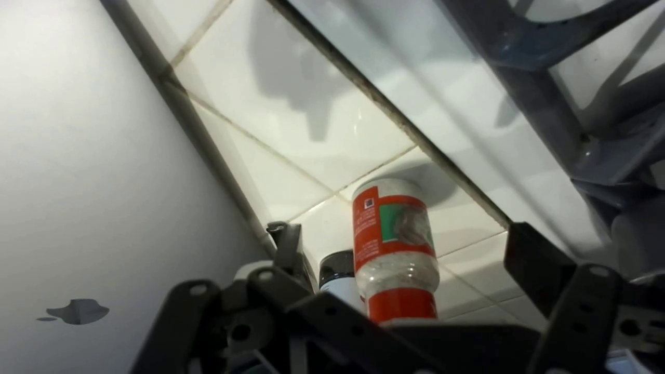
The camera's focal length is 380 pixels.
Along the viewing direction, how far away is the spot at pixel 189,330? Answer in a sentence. The estimated depth of the spot at pixel 189,330 from the camera is 9.1 centimetres.
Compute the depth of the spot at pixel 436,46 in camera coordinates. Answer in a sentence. Looking through the camera, the spot at pixel 436,46 is about 16.5 centimetres away.
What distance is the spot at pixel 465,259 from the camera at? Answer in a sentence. In this image, the depth of the spot at pixel 465,259 is roughly 29.9 centimetres.
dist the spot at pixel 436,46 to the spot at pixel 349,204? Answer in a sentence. The distance separating the spot at pixel 436,46 and the spot at pixel 349,204 is roughly 11.2 centimetres.
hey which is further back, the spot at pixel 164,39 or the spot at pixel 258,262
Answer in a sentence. Between the spot at pixel 164,39 and the spot at pixel 258,262, the one lying at greater depth is the spot at pixel 258,262.
